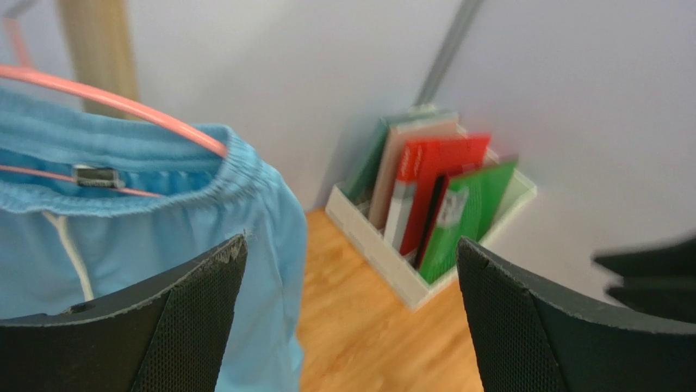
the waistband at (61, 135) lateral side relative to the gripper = left
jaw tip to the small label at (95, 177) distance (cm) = 26
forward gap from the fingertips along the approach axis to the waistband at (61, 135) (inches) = 5
